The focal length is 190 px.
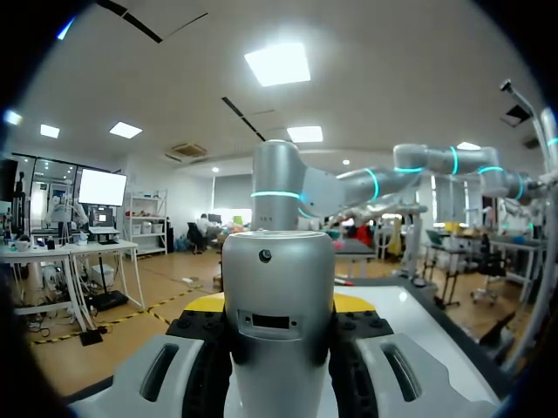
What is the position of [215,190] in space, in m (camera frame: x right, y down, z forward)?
(-2.076, -0.770, 5.377)

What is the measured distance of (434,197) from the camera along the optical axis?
3886 mm

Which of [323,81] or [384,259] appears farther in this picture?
[384,259]

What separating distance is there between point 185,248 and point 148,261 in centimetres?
172.0

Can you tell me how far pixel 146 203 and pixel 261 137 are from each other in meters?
3.44

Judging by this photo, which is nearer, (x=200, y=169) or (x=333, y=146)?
(x=333, y=146)

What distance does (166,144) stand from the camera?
3286 mm

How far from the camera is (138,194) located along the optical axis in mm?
3451

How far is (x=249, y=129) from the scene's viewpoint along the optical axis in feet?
9.97

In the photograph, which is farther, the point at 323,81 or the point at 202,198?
the point at 202,198

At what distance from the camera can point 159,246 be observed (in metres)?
4.13

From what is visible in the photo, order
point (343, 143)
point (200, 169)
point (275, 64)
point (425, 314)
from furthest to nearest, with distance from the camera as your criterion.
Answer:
point (200, 169) > point (343, 143) > point (275, 64) > point (425, 314)

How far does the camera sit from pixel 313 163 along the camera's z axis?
4586 millimetres

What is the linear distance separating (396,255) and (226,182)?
17.180 ft

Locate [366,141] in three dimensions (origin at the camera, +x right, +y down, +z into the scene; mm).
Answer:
(1699, -1511, 3289)

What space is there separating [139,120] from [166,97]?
0.93 meters

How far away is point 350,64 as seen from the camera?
4.514 ft

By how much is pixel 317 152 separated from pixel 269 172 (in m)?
3.88

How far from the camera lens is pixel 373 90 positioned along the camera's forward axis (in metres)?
1.74

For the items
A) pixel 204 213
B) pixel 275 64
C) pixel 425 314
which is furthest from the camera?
pixel 204 213

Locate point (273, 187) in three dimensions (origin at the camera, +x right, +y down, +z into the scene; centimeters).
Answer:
(-1.9, -5.1, 33.7)

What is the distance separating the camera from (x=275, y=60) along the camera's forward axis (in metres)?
1.36

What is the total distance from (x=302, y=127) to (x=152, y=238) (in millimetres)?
4453
